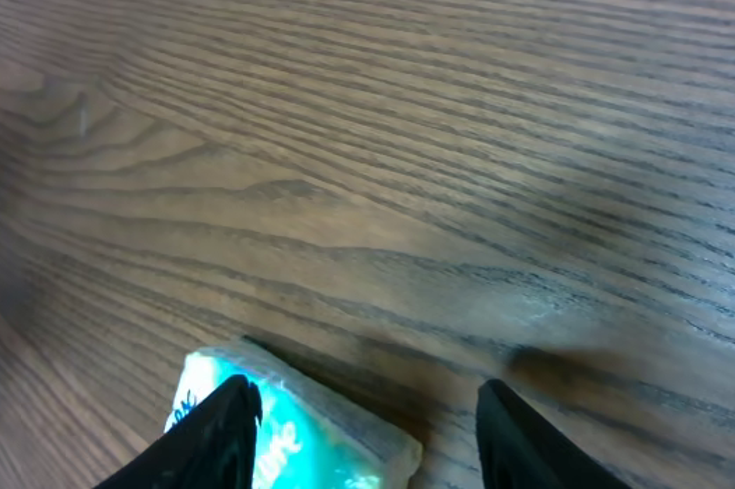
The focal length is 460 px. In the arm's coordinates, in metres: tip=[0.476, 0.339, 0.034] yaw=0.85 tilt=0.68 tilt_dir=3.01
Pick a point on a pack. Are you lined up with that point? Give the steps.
Pack: at (289, 440)
Spot straight below the gripper: (433, 372)
Error right in the picture ≈ -0.030 m
Error up in the picture ≈ -0.016 m
Picture right, in the arm's axes = (cos(yaw), sin(yaw)) = (cos(0.85), sin(0.85)) = (0.660, 0.751)
Picture up, in the arm's axes = (-sin(yaw), cos(yaw)) = (-0.751, 0.660)
Move = error right · picture right + error up · picture up = -0.030 · (0.660, 0.751) + (-0.016) · (-0.751, 0.660) = (-0.008, -0.033) m
Target = tip + move = (0.476, 0.339) + (-0.008, -0.033) = (0.468, 0.306) m
Length of the move = √((-0.008)² + (-0.033)²) = 0.034 m
Lined up (within 0.02 m)? 0.034 ≥ 0.02, so no
